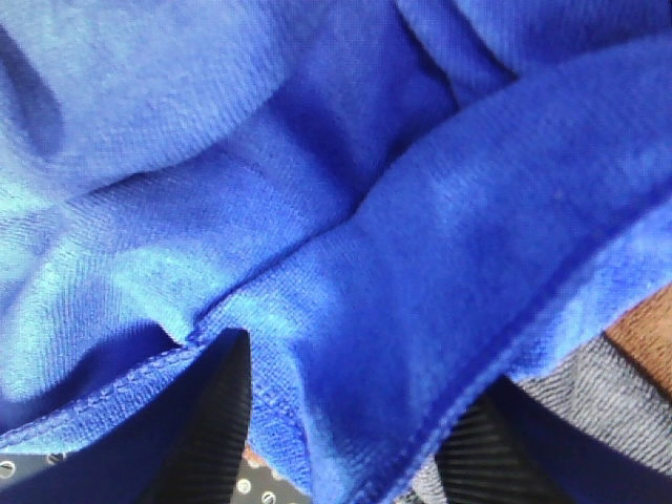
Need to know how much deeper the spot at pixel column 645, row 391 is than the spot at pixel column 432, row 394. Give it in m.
approx. 0.051 m
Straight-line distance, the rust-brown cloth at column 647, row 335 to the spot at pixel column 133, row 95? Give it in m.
approx. 0.146 m
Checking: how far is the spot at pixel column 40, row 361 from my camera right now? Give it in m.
approx. 0.159 m
